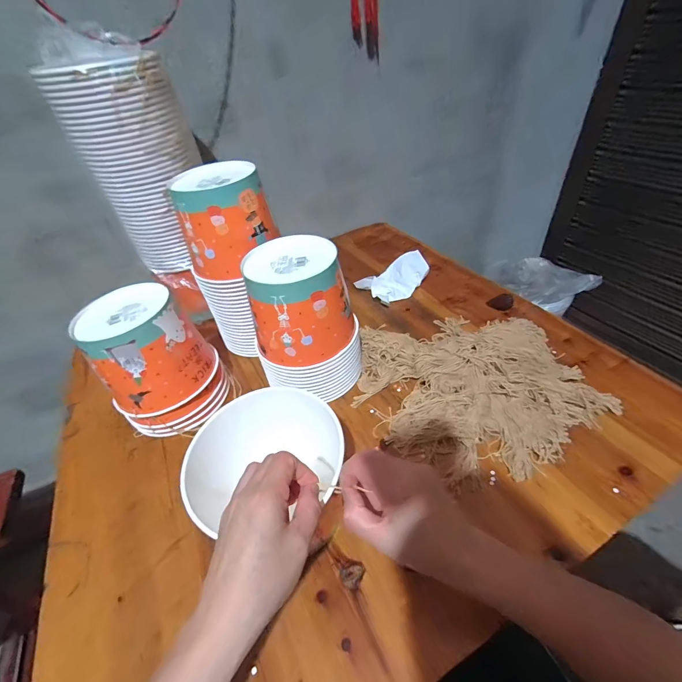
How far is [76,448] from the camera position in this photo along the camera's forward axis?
1.755 ft

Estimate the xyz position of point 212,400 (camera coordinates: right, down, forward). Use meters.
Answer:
(-0.211, 0.097, 0.555)

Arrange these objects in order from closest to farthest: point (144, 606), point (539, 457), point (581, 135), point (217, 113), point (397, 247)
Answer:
point (144, 606) → point (539, 457) → point (217, 113) → point (397, 247) → point (581, 135)

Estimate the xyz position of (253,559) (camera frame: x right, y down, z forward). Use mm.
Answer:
(-59, 149, 229)

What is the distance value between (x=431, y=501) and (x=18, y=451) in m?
1.081

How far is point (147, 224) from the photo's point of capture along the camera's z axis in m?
0.593

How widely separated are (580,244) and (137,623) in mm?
1768

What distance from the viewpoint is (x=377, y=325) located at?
0.676 m

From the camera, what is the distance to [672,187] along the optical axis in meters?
1.162

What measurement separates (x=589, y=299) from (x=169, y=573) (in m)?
1.736

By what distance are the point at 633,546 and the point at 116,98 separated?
1485mm

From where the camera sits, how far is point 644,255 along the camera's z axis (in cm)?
127.6

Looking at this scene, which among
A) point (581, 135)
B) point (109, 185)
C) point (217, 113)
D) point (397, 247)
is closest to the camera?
point (109, 185)

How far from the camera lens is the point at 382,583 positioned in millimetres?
366

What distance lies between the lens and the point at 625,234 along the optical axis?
129.5cm

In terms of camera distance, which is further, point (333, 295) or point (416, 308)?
point (416, 308)

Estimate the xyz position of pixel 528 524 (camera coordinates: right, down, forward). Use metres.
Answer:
(0.216, 0.212, 0.389)

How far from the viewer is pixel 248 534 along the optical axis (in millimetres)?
236

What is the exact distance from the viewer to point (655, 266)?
1.252 meters

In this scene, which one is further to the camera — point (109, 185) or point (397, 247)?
point (397, 247)

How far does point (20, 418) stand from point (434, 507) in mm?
1052

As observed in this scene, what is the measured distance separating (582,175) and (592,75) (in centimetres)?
34.5

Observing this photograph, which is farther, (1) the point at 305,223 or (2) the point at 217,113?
(1) the point at 305,223
